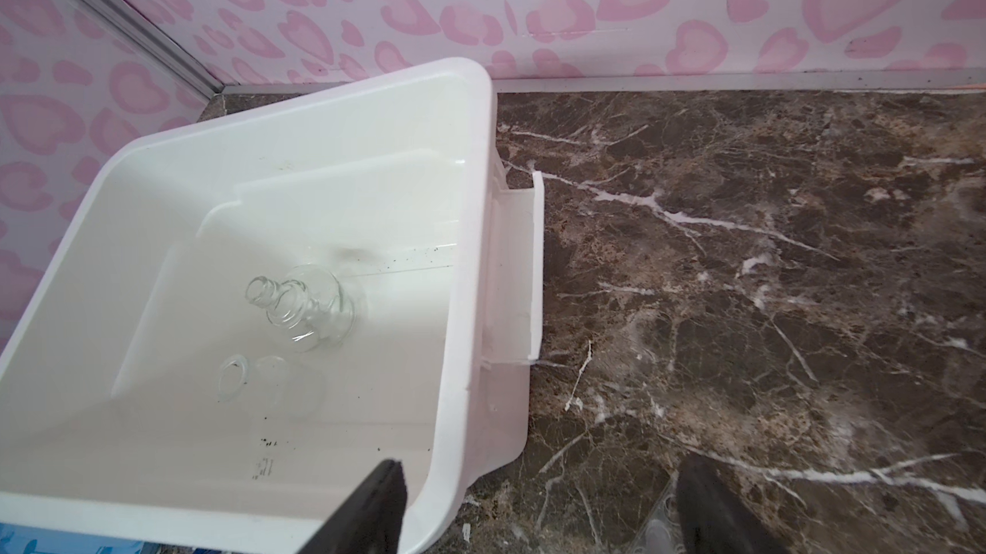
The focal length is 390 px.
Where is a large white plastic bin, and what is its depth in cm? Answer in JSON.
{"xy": [355, 178], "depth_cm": 31.0}
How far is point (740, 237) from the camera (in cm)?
31.6
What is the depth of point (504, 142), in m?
0.42
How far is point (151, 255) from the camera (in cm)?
31.2
